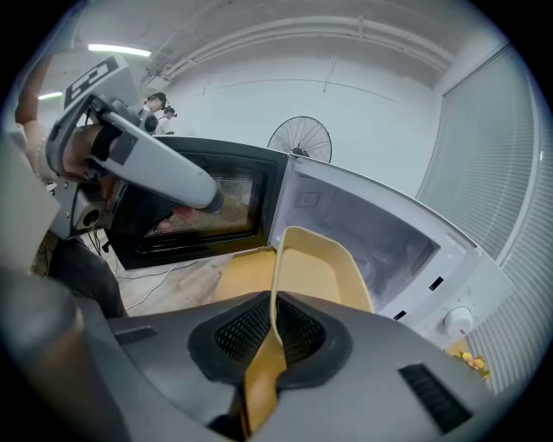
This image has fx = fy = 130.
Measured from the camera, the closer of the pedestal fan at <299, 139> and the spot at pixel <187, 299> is the spot at pixel <187, 299>.
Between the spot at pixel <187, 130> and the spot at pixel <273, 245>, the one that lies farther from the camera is the spot at pixel <187, 130>.
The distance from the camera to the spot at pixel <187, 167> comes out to 6.4 centimeters.
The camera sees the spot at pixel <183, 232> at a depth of 22.4 centimeters.
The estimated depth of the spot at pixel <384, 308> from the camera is 15.8 centimeters.
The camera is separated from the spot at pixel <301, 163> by 24.0 centimeters.
